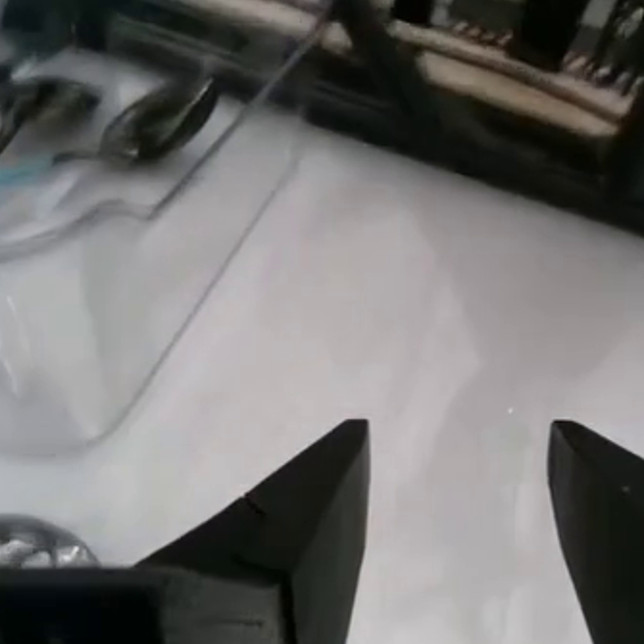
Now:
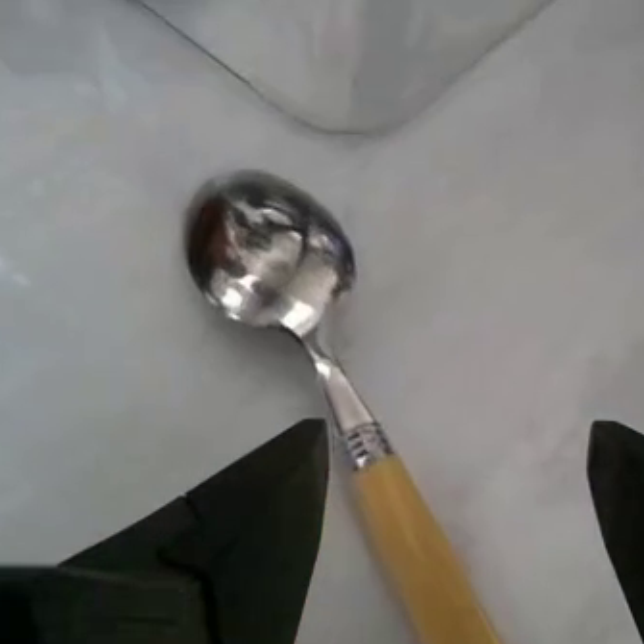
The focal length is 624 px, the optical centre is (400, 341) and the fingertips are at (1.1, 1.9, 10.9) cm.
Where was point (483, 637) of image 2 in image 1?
out of view
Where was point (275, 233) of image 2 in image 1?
[25, 558]
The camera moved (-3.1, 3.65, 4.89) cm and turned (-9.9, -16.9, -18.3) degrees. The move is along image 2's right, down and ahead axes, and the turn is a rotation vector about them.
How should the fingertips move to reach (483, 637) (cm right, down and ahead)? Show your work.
Match in image 1: out of view, so can't triangulate
Depth by eye ~ 13.9 cm
Right of the camera = (x - centre x) * depth / focal length = (483 - 400) * 13.9 / 624 = 1.8 cm
Down from the camera = (y - centre y) * depth / focal length = (637 - 341) * 13.9 / 624 = 6.6 cm
Offset = (right, down, depth) - fingertips = (1.8, 6.6, 13.9) - (1.1, 1.9, 10.9) = (0.7, 4.7, 3.0) cm
Would closing now pinch that exact spot? no
